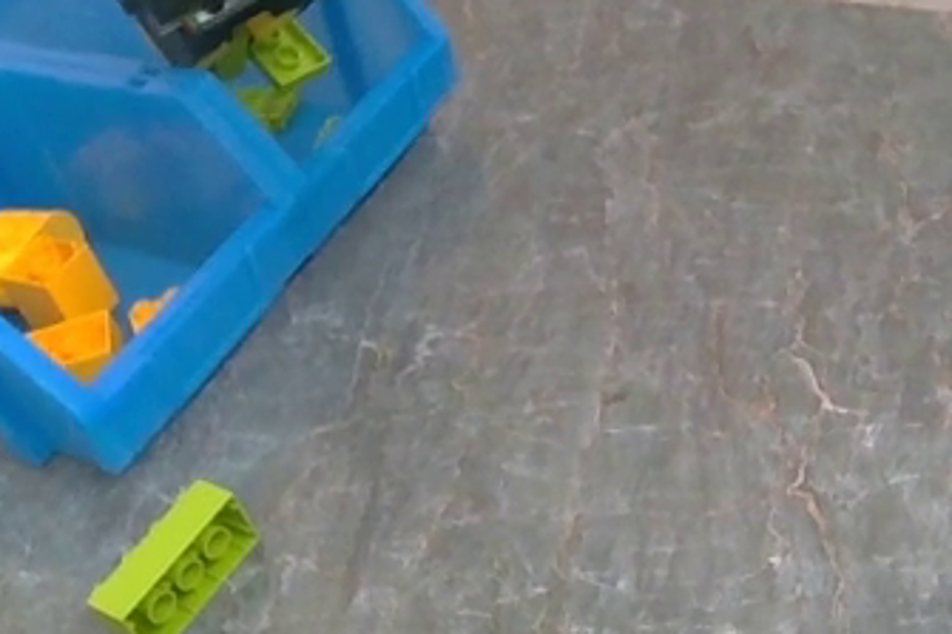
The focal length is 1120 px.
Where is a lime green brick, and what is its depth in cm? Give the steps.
Position in the image: (197, 547)
Edge pixels: (123, 630), (235, 498)
Size in the image = √((235 - 123)² + (630 - 498)²) = 173 px
True size ≈ 6.4 cm
Depth = focal length × true size / size in the image = 1120 × 6.4 / 173 = 41.4 cm
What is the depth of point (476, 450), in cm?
48.4
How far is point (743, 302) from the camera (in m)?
0.53
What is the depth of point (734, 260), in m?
0.55
